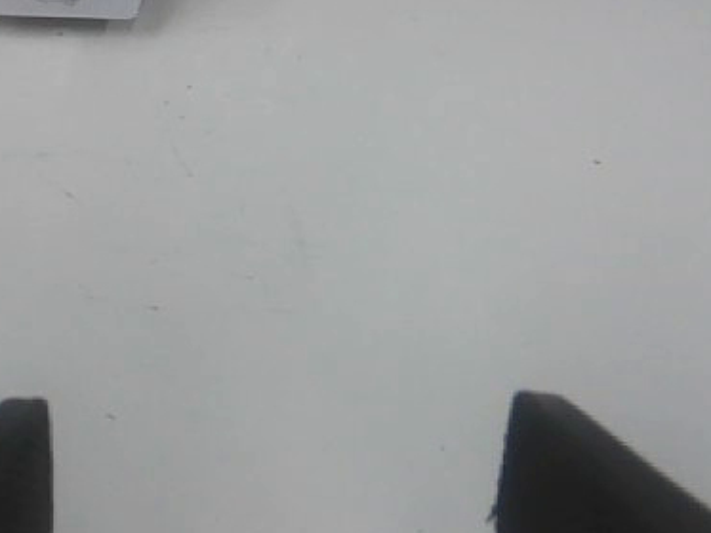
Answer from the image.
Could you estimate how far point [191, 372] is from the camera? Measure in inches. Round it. 16 inches
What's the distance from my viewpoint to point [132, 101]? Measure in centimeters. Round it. 50 centimeters
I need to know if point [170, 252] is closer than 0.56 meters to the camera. yes
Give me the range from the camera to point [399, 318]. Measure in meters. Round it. 0.43 meters
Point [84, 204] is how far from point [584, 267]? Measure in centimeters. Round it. 24 centimeters
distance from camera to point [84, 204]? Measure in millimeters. 456 millimeters
